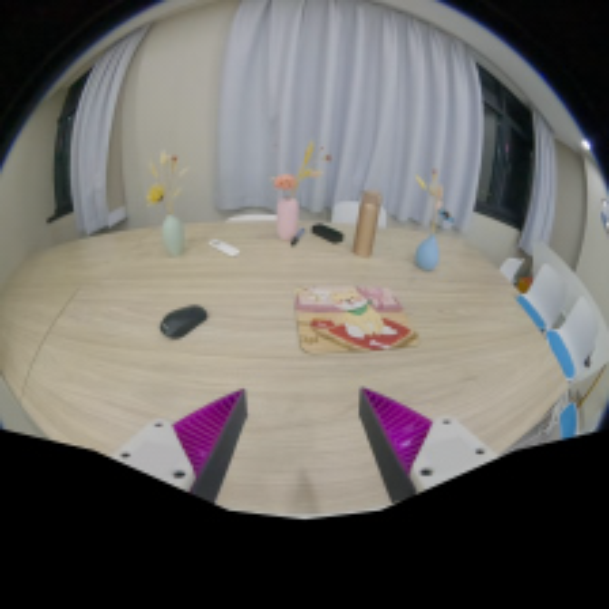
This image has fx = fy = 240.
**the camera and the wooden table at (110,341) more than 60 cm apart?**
nope

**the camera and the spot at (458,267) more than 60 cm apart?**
yep

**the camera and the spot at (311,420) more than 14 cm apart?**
yep

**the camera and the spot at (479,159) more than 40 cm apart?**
yep

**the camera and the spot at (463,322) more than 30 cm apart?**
yep

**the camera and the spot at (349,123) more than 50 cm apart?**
yep

